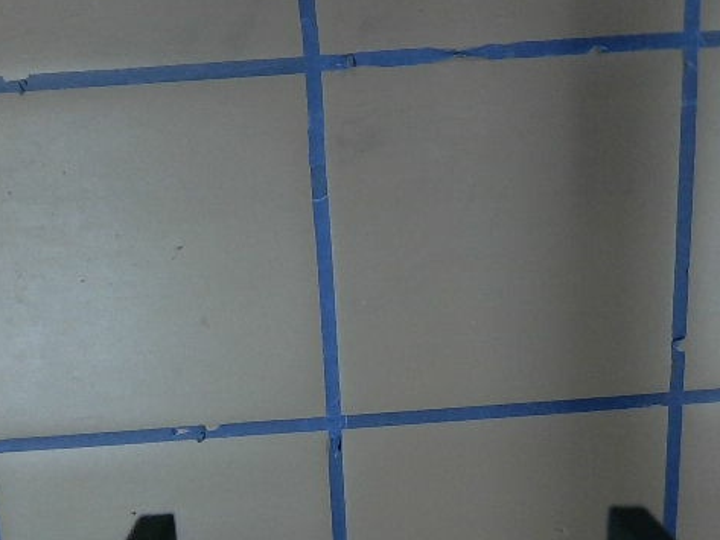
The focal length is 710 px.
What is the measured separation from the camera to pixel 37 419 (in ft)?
1.56

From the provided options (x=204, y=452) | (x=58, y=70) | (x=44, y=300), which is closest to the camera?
(x=58, y=70)

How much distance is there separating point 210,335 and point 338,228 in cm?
11.2

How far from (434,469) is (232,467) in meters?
0.14

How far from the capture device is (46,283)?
1.501 feet

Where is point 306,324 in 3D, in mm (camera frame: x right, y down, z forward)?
(-36, 37, 475)

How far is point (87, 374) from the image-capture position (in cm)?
47.2

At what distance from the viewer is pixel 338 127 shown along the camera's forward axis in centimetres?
44.9

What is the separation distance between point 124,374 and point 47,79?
196 mm

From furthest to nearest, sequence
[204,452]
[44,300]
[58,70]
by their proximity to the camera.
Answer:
[204,452], [44,300], [58,70]

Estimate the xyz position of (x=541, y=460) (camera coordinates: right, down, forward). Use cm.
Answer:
(12.8, 13.5, 50.6)

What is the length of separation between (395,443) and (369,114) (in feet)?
0.74

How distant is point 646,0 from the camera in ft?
1.46

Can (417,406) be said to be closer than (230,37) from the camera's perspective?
No

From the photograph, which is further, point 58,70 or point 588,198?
point 588,198

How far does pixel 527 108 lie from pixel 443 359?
0.17 metres

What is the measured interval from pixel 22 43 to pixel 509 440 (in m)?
0.41

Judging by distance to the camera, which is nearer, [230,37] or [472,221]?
[230,37]

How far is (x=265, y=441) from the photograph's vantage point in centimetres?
49.0

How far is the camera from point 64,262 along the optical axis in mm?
455

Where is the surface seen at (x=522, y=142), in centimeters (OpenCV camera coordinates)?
(10.4, -8.2, 45.8)

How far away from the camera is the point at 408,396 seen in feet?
1.61

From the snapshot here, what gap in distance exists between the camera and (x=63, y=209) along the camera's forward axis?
17.64 inches
